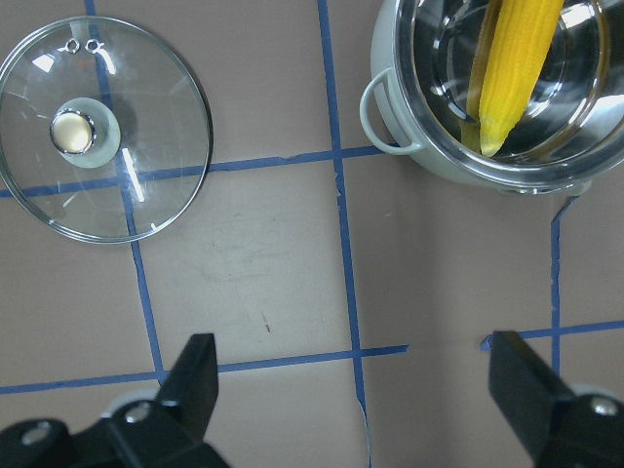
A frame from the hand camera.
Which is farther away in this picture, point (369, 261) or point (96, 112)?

Point (369, 261).

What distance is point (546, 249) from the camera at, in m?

About 0.521 metres.

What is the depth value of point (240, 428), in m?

About 0.564 metres.

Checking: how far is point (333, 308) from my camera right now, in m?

About 0.534 metres.

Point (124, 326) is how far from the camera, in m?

About 0.537 metres.

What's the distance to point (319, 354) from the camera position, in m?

About 0.546 metres.

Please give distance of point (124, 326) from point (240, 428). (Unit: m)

About 0.189 metres.

